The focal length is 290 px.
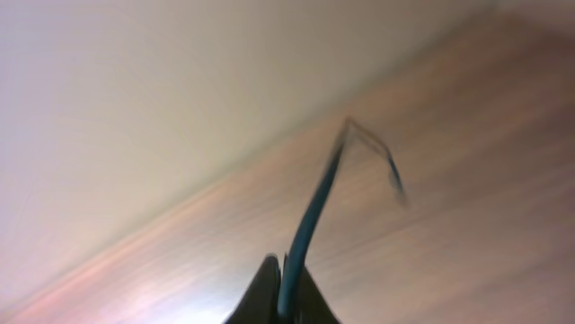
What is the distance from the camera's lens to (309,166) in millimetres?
486

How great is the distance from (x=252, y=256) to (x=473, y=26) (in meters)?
0.51

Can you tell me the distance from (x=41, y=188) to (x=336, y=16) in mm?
564

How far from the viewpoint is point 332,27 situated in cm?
42.7

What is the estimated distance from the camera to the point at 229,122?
0.51 meters

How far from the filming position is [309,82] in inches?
19.18

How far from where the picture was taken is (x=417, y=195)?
376 millimetres

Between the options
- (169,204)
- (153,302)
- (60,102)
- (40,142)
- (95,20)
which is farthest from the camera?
(169,204)

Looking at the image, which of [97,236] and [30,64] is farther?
[97,236]

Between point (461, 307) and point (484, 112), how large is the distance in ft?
0.81

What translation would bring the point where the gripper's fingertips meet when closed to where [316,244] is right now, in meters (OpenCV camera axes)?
(0.046, 0.082, 0.316)

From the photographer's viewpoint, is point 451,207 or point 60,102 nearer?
point 451,207

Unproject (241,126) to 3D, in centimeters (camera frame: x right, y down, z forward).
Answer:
(-7.7, -6.2, 51.7)

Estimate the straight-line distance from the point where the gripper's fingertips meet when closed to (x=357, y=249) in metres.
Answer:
0.31

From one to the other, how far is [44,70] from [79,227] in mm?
358

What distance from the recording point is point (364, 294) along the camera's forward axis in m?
0.35

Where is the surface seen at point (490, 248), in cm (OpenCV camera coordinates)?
(22.0, 9.3, 30.9)

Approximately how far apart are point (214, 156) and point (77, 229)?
1.099ft

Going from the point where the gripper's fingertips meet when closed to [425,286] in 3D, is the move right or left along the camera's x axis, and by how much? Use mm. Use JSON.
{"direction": "right", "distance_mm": 157}

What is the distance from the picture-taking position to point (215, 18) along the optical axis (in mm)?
377

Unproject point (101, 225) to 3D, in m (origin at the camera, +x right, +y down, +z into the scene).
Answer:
(-0.386, 0.134, 0.608)

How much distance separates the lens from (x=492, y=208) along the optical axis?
32.7 cm

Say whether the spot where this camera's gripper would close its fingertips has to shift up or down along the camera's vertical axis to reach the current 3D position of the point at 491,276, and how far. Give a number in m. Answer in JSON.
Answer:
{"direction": "down", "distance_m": 0.084}

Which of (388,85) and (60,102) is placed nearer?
(60,102)

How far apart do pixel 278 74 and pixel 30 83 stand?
0.33 m

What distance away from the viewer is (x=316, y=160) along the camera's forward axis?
48.5 centimetres

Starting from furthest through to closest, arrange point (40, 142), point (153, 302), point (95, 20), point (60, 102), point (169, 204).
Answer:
point (169, 204) → point (153, 302) → point (40, 142) → point (60, 102) → point (95, 20)
